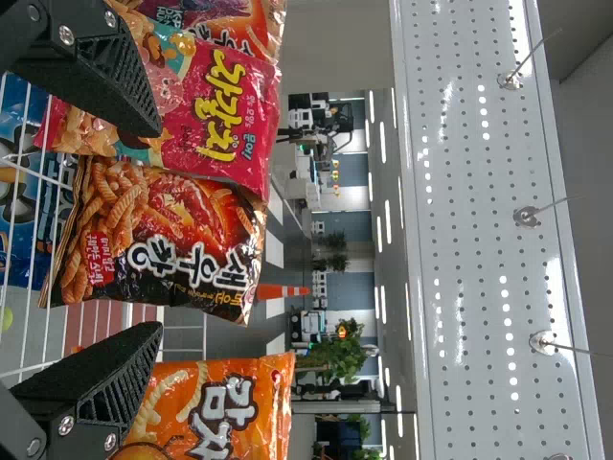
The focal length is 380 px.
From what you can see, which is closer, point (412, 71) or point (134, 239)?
point (134, 239)

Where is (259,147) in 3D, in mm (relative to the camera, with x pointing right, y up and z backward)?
(-59, 93, -433)

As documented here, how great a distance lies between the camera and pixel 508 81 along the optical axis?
49.1 centimetres

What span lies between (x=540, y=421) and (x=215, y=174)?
0.433m

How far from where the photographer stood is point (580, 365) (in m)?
0.405

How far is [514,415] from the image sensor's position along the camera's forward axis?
397 mm

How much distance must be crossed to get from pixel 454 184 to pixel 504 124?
0.360 ft

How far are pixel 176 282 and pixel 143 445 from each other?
0.499 ft

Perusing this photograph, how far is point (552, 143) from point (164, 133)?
45.5 cm

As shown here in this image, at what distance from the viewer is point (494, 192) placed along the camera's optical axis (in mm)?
449

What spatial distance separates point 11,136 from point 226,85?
247 millimetres

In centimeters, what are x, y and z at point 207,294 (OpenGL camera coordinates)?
(-11.1, -7.2, -40.5)

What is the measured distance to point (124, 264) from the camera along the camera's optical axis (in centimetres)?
36.1

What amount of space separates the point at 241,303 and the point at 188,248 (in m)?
0.093

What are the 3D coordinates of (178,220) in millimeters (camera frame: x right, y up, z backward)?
(-136, 7, -389)

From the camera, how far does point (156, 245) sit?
37.6 centimetres

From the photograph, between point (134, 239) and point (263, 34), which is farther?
point (263, 34)

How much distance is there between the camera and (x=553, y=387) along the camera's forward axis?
1.312ft

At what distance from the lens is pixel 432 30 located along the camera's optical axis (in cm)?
52.4

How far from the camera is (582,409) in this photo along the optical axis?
397mm
